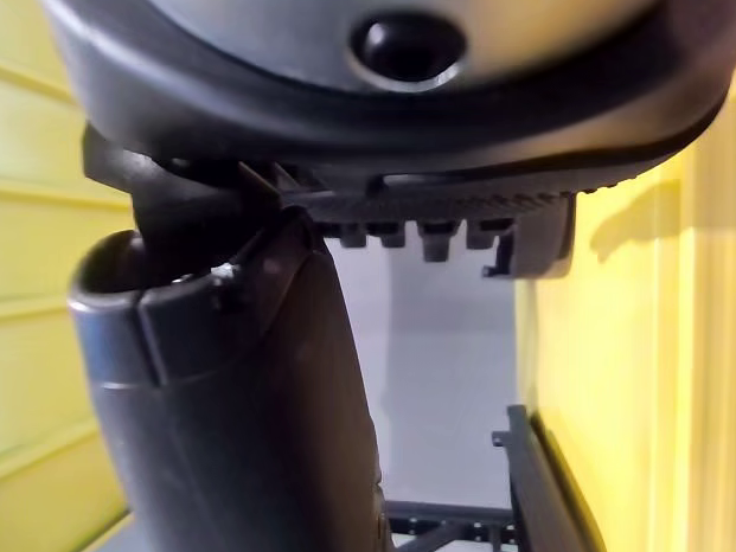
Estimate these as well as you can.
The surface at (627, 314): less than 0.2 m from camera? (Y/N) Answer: Y
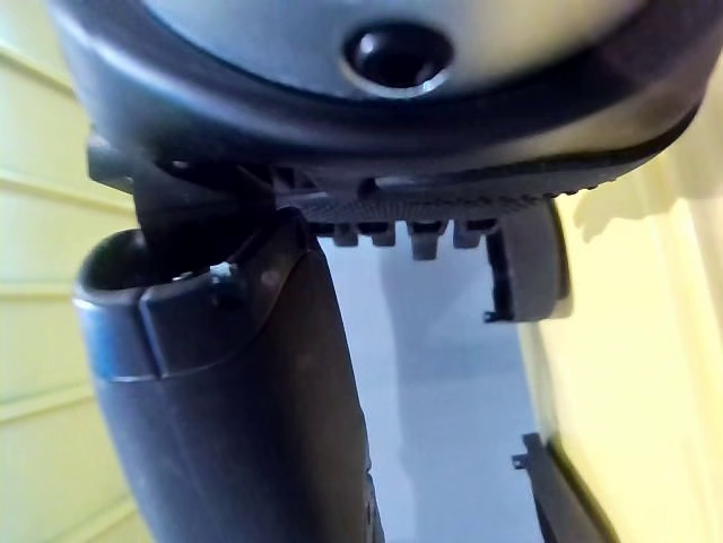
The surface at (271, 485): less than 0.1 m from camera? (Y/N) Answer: Y
